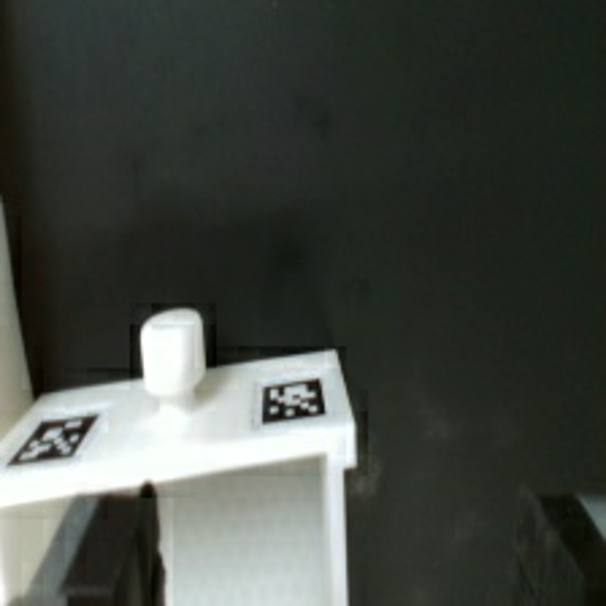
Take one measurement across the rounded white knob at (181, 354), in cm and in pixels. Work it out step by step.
Real span: about 1.9 cm
Edges: (142, 354), (204, 354)
Apparent span = 204 - 142 = 62 px
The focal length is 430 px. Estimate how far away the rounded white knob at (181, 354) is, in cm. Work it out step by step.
Depth = focal length * real span / apparent span = 430 * 1.9 / 62 = 13.2 cm
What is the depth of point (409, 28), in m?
0.152
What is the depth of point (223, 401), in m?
0.145
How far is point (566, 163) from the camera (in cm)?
16.3
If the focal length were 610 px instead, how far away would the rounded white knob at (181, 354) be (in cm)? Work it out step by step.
Depth = focal length * real span / apparent span = 610 * 1.9 / 62 = 18.7 cm
